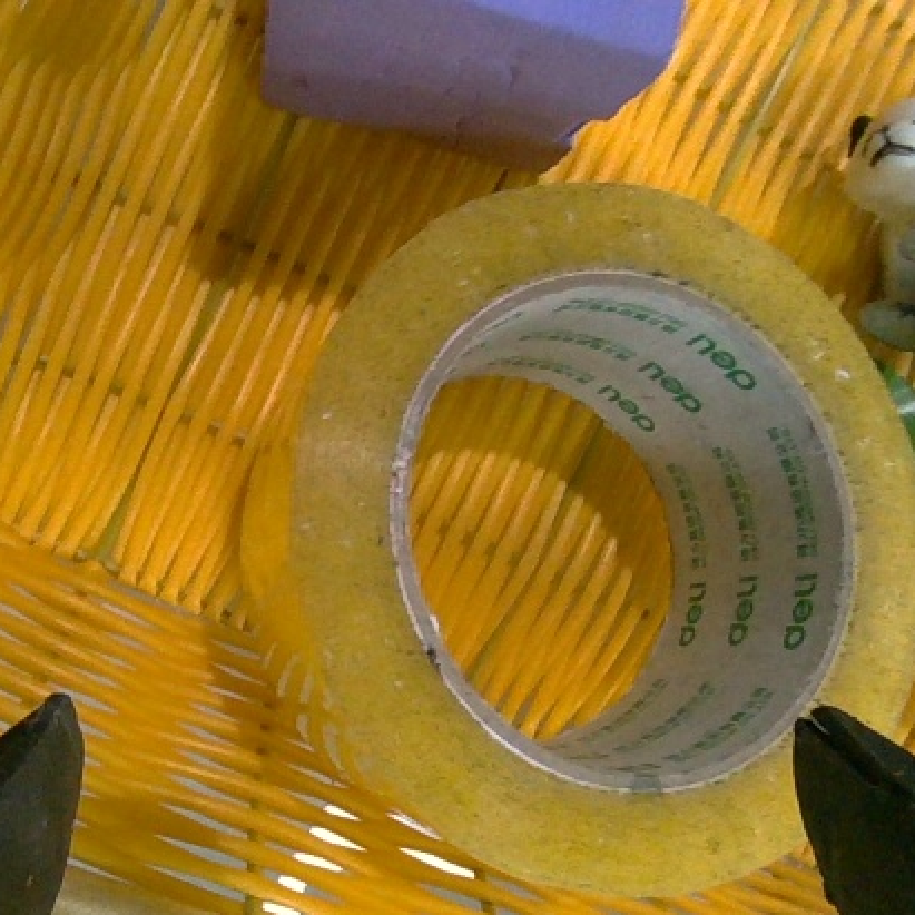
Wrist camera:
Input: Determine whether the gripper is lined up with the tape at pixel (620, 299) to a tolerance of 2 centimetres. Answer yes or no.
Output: no
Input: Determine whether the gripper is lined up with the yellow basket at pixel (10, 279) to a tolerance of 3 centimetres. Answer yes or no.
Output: no
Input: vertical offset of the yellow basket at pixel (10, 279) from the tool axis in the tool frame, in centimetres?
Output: up: 2.9 centimetres
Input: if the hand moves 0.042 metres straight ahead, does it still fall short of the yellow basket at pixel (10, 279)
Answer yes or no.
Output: yes
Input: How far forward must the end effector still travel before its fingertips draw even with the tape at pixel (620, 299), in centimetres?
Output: 7.0 centimetres
